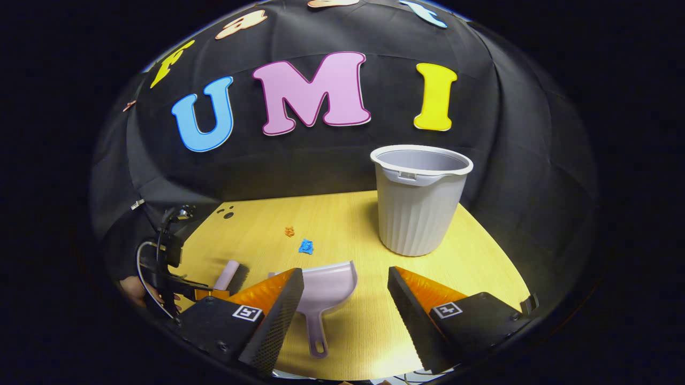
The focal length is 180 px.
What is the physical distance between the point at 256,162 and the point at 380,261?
1.821 feet

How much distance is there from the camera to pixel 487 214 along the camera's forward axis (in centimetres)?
56.4

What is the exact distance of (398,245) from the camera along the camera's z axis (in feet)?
1.158

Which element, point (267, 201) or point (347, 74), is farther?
point (267, 201)

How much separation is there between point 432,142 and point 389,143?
16.9cm

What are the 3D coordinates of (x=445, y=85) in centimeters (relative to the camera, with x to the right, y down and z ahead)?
(35.6, -43.9, 39.3)

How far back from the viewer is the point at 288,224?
524mm

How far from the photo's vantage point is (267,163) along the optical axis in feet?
1.895

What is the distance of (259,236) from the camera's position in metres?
0.475

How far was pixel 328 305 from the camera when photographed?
25.8 cm

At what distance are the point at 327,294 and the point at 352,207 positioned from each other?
1.173 ft

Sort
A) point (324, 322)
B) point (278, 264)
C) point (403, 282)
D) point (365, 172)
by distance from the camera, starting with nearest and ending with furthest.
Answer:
point (403, 282) < point (324, 322) < point (278, 264) < point (365, 172)

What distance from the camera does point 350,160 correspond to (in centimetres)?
59.0

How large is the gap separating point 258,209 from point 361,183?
1.404ft

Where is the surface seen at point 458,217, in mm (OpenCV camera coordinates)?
(383, 78, 473)

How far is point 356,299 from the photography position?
0.901 ft

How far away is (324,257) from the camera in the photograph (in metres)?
0.391

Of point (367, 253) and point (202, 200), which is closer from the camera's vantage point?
point (367, 253)

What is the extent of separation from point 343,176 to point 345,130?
19.7cm

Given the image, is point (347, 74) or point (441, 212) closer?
point (441, 212)

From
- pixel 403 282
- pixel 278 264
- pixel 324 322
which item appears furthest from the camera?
pixel 278 264

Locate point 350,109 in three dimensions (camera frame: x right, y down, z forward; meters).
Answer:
(0.021, -0.309, 0.470)

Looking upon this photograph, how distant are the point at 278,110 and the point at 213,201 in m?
0.585
